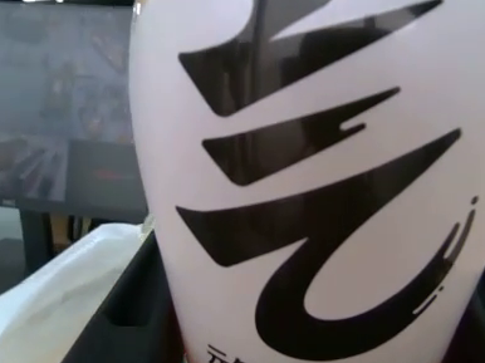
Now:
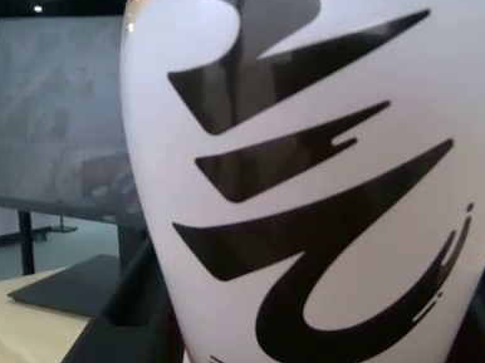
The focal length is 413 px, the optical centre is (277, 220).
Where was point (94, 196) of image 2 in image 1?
out of view
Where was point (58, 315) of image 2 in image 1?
out of view
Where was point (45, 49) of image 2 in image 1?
out of view
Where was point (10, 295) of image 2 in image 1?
out of view
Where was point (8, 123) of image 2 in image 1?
out of view
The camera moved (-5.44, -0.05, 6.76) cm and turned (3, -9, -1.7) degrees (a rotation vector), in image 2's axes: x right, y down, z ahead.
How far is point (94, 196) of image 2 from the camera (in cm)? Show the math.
Same point in image 1: out of view, so can't triangulate
Estimated depth: about 57.2 cm
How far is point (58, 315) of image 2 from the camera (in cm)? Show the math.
Same point in image 1: out of view, so can't triangulate
Estimated depth: about 51.8 cm
